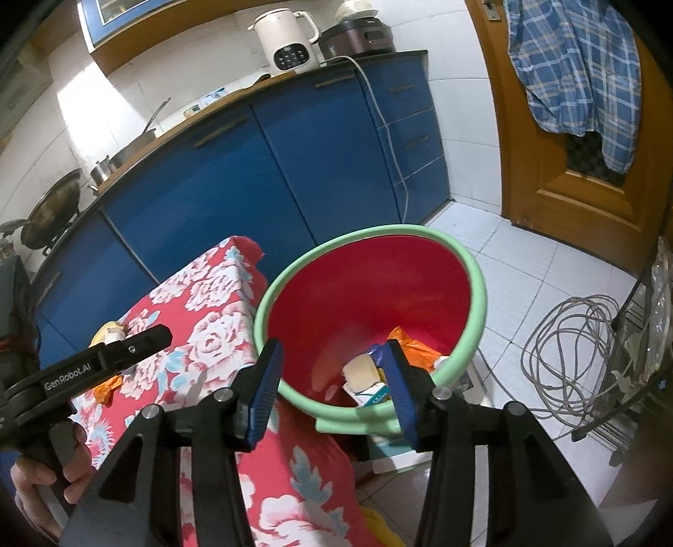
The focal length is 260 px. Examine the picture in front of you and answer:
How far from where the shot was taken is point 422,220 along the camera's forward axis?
112.4 cm

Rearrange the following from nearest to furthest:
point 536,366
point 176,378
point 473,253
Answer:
point 176,378 → point 536,366 → point 473,253

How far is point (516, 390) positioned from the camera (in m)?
0.53

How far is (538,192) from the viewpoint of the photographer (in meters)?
0.71

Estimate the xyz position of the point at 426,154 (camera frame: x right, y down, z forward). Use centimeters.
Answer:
(39.0, -53.0, 96.2)

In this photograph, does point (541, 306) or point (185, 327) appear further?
point (541, 306)

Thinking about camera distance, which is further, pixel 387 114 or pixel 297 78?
pixel 387 114

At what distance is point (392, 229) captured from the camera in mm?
321

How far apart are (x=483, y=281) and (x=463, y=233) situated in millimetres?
940

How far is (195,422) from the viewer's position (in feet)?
0.20

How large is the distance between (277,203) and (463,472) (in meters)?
0.73

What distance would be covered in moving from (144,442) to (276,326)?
0.26 metres

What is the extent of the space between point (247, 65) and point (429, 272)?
118.5 cm

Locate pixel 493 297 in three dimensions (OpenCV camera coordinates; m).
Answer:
(0.537, 0.064, 0.757)

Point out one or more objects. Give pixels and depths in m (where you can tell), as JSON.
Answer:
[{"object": "small printed carton", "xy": [372, 394], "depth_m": 0.356}, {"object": "wooden door", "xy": [589, 189]}, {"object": "bin", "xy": [475, 303], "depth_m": 0.192}, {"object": "plaid shirt", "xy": [576, 67]}, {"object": "white tiled floor", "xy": [526, 269], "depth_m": 0.767}, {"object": "orange wrapper", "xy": [414, 349], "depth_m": 0.408}]

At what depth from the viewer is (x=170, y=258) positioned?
1.915ft

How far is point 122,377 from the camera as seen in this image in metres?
0.28

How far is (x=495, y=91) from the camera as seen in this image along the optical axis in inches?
23.06
